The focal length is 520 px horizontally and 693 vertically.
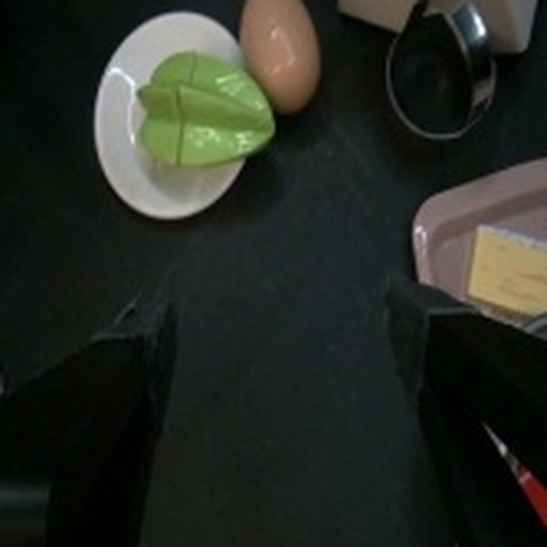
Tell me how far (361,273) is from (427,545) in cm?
11.1

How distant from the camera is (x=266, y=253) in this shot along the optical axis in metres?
0.29

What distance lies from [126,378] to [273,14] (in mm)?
203

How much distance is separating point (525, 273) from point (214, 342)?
0.16 m

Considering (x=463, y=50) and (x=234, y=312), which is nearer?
(x=463, y=50)

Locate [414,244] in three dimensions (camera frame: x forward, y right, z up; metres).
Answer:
(0.279, 0.075, 0.012)

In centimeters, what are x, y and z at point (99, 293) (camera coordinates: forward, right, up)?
(29.4, -10.0, -0.8)

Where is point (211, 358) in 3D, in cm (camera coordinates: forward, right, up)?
(28.7, -3.5, -3.5)

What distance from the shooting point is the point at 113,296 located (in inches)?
11.58

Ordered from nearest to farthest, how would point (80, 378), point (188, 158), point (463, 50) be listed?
1. point (80, 378)
2. point (463, 50)
3. point (188, 158)

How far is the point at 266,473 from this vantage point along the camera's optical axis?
0.28 m

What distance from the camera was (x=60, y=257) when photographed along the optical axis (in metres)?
0.30

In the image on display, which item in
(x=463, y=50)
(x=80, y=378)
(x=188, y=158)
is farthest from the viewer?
(x=188, y=158)

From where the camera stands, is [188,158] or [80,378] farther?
[188,158]

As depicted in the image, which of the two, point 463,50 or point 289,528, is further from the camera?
point 289,528

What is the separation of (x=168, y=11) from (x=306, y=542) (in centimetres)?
24.3

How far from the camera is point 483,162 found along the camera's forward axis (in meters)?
0.29

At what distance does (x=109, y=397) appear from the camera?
9.3 centimetres

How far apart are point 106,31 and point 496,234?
0.24 meters

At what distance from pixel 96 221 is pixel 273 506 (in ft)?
0.52

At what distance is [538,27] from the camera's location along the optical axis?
0.29m

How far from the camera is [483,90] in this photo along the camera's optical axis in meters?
0.24

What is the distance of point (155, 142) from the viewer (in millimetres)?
272
